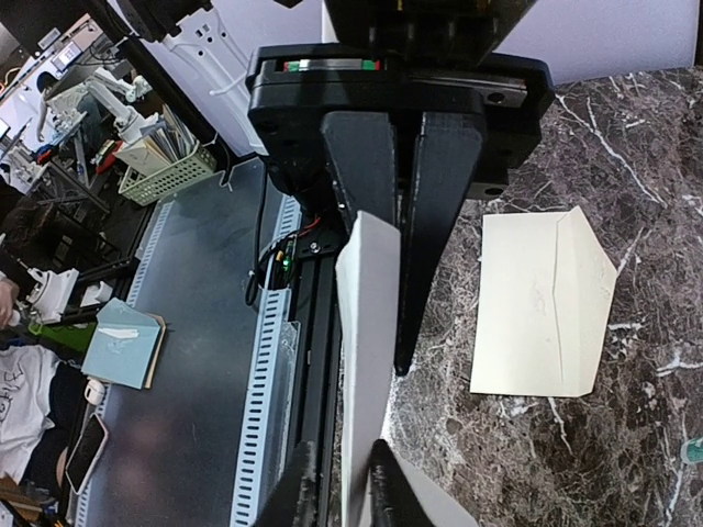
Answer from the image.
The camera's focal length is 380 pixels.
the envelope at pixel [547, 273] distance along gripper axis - 267 mm
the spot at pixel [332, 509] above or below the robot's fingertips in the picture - Below
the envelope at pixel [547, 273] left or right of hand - Right
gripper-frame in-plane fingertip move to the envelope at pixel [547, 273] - Right: 223 mm, then down: 81 mm
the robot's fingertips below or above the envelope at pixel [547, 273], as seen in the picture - Below
